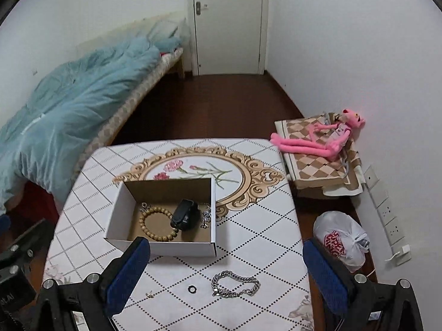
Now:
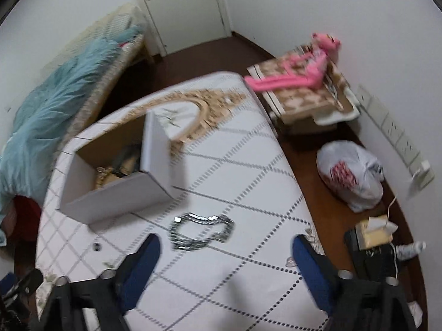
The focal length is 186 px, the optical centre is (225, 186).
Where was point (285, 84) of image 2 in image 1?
[307, 150]
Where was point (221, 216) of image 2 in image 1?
[252, 278]
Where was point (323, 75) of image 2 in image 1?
[341, 149]
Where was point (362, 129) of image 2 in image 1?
[361, 204]
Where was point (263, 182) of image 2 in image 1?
[284, 258]
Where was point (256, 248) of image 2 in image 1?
[272, 303]
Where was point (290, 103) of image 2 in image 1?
[306, 170]
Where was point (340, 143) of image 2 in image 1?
[339, 214]
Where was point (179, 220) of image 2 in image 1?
[221, 274]
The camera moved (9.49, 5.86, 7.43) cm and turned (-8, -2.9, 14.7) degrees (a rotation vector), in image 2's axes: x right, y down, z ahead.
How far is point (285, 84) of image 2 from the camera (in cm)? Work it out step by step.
In image 1: (307, 150)
Lens distortion: too large to triangulate
Depth: about 66.4 cm
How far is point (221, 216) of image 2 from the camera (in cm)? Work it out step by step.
In image 1: (252, 278)
Lens distortion: too large to triangulate
Depth: about 21.7 cm
